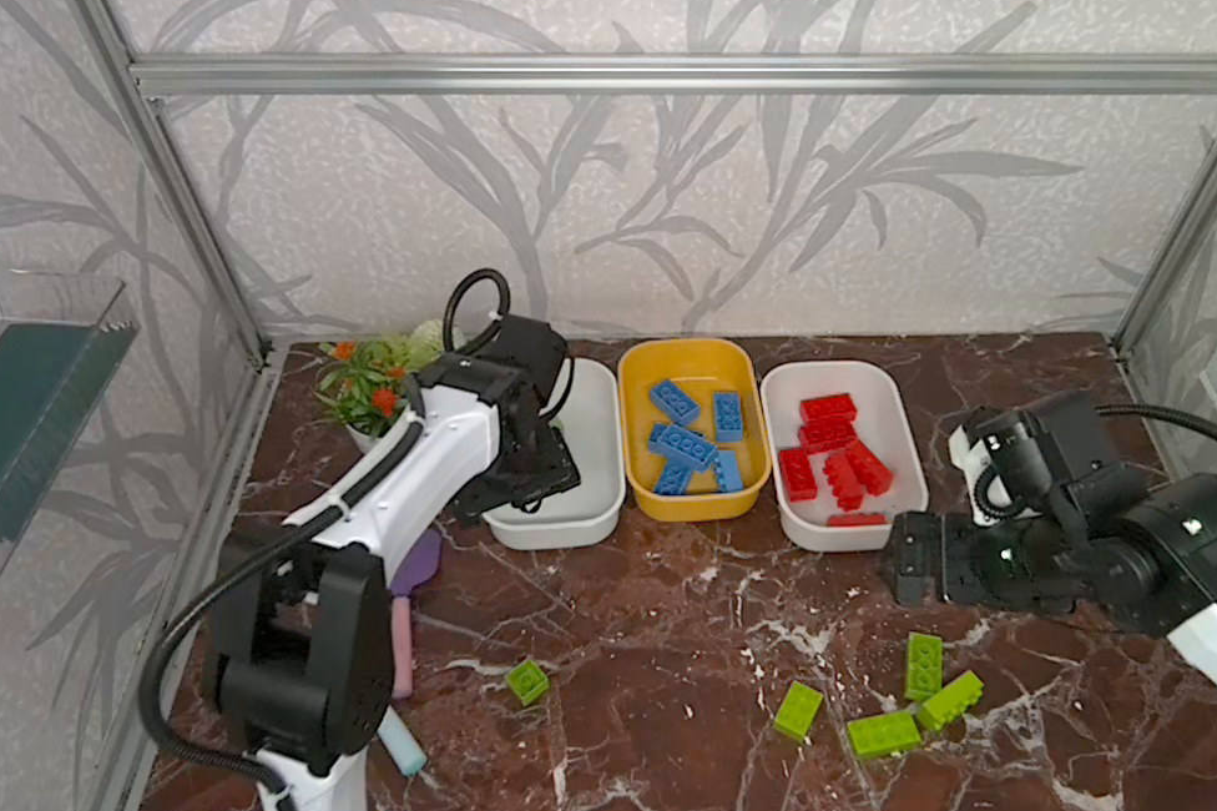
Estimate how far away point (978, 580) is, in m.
0.641
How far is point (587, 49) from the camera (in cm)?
96.4
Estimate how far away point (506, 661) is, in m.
0.937
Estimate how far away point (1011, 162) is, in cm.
107.1
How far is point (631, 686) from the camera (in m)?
0.928
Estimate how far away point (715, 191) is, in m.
1.099
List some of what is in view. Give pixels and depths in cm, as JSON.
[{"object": "small green lego brick", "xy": [801, 706], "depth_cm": 90.1}]
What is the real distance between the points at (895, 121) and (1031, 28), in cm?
16.0
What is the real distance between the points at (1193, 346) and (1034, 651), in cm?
48.6
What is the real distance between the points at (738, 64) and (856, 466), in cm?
46.1
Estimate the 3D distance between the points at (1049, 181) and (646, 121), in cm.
48.7
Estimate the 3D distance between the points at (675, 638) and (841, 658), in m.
0.172
